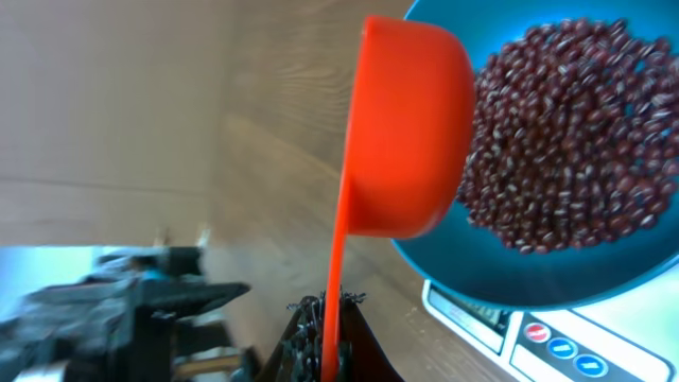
For a straight-on approach to the scale at (607,340), shift the end effector 14 cm right and 7 cm down.
Distance from the fingertips to the orange scoop at (408,132): 5 cm.
The axial distance from the jaws to the scale at (607,340) is 6 cm.
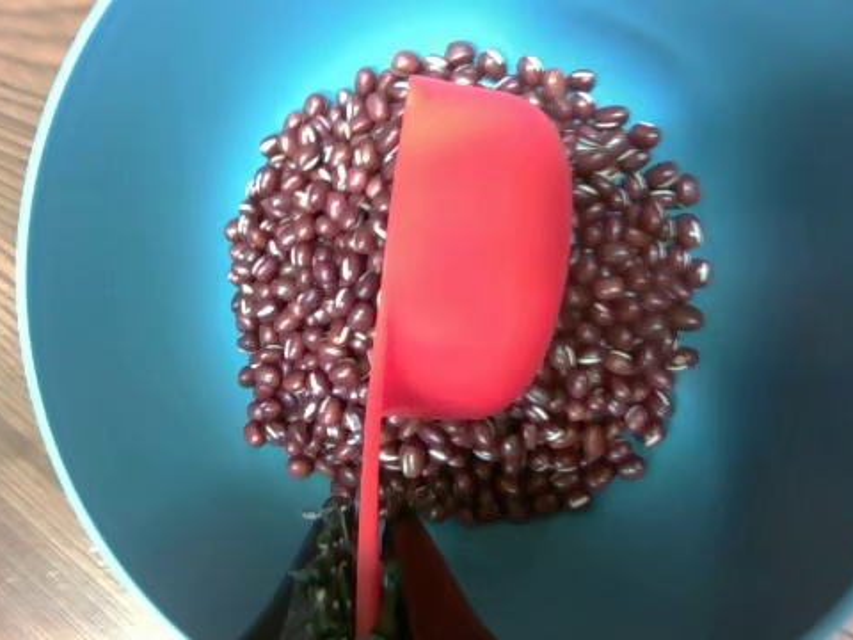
For a straight-on approach to the bowl at (740,548), shift the end effector 7 cm right and 1 cm down.
Distance from the fingertips to the orange scoop at (480,219): 6 cm.
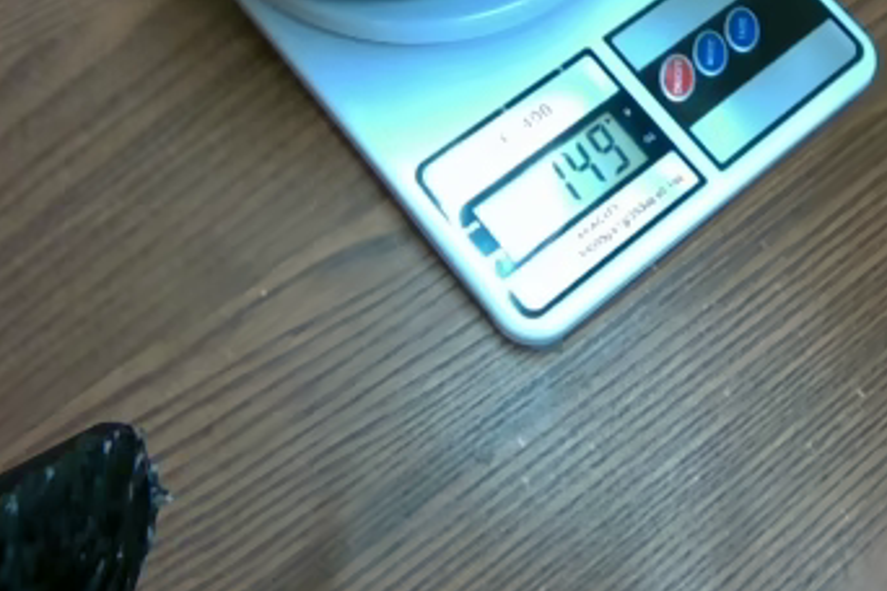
Distance from the fingertips to the display at (595,159): 16 cm.
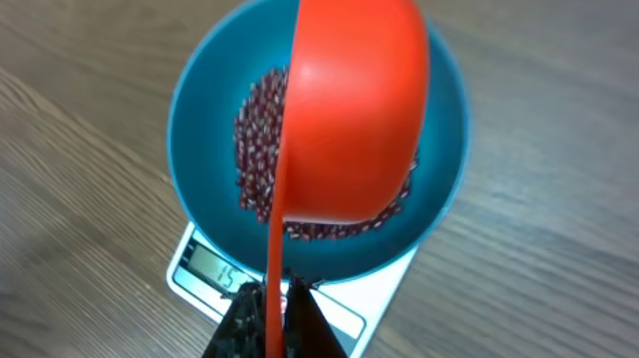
Distance from the fingertips to the scale at (204,276): 25 cm.
